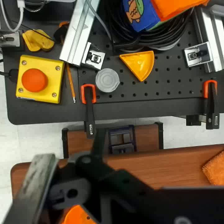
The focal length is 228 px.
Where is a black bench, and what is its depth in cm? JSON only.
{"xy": [147, 108], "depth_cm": 50.0}
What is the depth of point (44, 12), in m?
0.43
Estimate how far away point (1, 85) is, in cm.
109.0
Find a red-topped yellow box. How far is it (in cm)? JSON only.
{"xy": [42, 77], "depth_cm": 36.8}
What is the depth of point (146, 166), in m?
0.49
